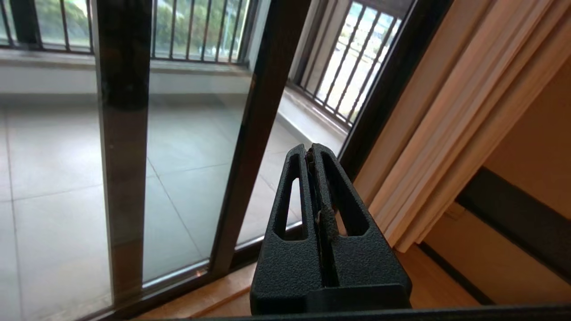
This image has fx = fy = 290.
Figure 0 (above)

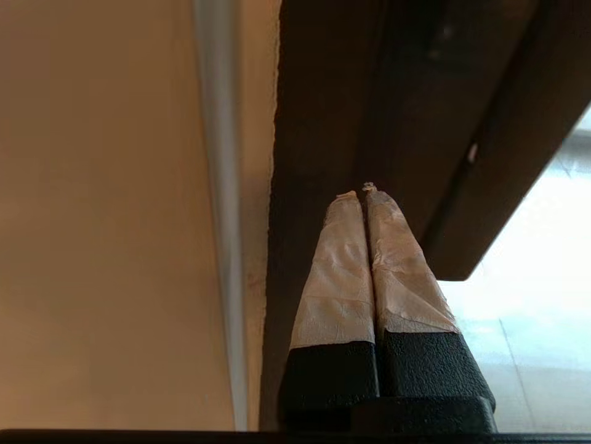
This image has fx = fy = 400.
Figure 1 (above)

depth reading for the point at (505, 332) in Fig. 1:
1.3 m
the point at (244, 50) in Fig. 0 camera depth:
0.5 m
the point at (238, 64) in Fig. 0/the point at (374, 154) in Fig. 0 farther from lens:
the point at (374, 154) in Fig. 0
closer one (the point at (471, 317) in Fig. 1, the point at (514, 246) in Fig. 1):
the point at (471, 317) in Fig. 1
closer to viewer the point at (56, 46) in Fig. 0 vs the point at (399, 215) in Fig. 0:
the point at (56, 46) in Fig. 0
